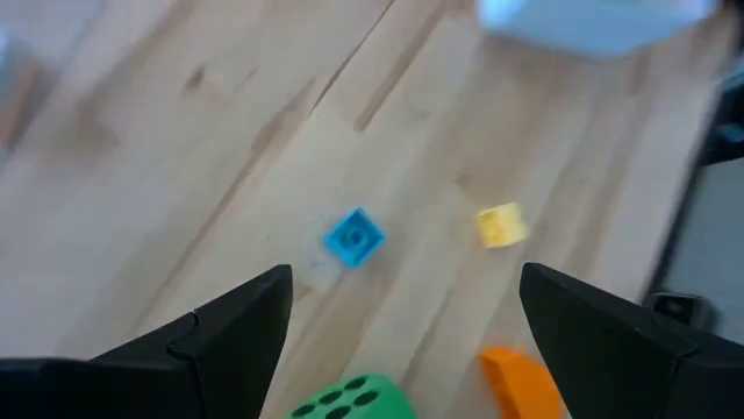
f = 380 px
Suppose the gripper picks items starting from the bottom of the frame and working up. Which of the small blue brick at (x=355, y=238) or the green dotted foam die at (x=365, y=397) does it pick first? the green dotted foam die
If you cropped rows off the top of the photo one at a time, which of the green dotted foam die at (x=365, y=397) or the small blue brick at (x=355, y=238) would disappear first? the small blue brick
